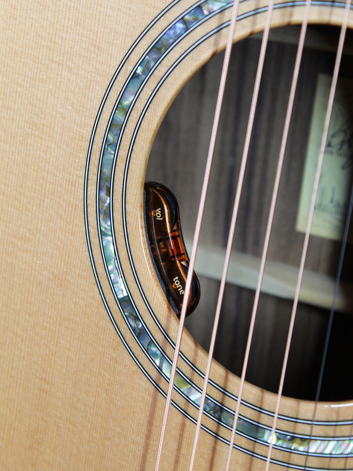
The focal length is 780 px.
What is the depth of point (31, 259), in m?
0.212
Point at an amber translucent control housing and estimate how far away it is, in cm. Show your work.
Position in the image: (168, 246)
Edge pixels: (150, 181), (187, 314)
Size in the image = sqrt((187 - 150)^2 + (314 - 181)^2) = 138 px
Actual size ≈ 3.7 cm
Depth = focal length * actual size / size in the image = 780 * 3.7 / 138 = 20.9 cm
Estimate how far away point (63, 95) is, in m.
0.198
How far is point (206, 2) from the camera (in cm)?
18.2
